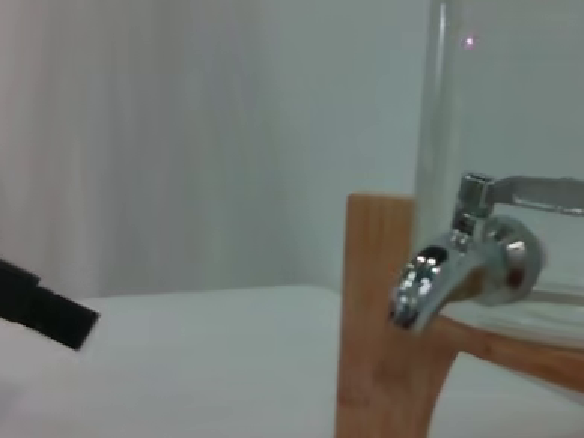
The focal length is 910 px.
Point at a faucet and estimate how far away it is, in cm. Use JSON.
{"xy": [486, 261], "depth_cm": 31.7}
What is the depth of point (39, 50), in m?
1.436
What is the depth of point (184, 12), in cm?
103.5
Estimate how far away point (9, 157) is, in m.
1.595
